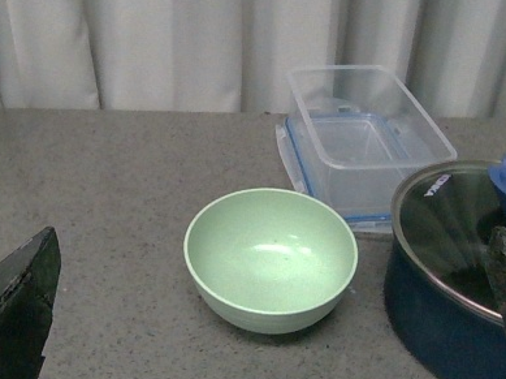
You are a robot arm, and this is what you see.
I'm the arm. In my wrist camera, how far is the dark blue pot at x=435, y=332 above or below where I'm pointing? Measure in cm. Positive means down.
23.1
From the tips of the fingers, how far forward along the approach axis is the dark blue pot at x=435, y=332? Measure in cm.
15.8
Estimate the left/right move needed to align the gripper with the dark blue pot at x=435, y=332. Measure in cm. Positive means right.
13.8
